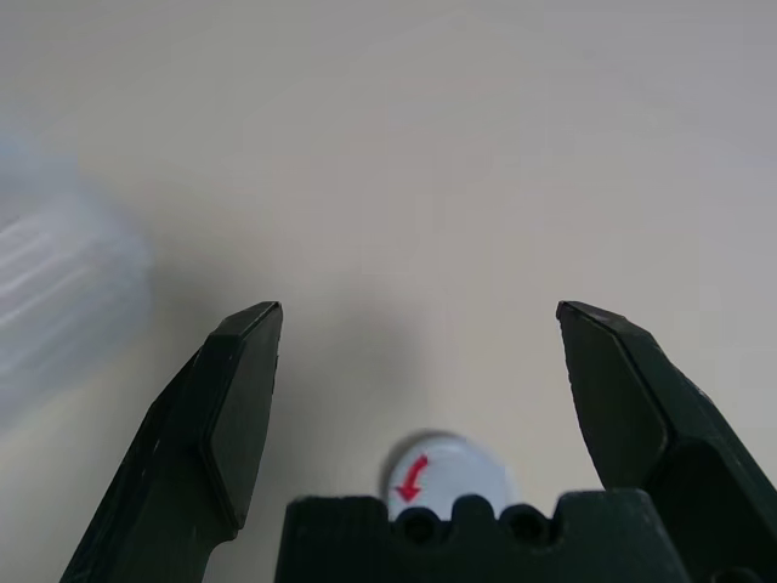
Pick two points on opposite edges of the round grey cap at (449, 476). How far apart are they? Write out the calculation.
Actual size ≈ 5.0 cm
Edge pixels: (383, 476), (509, 476)
Size in pixels = 509 - 383 = 126 px
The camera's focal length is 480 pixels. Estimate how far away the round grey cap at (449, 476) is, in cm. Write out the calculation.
Depth = focal length * actual size / size in pixels = 480 * 5.0 / 126 = 19.0 cm
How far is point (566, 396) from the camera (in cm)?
21.0
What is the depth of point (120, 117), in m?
0.258
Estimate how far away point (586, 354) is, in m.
0.108
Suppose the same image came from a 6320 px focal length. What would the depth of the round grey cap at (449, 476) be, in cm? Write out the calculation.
Depth = focal length * actual size / size in pixels = 6320 * 5.0 / 126 = 250.8 cm
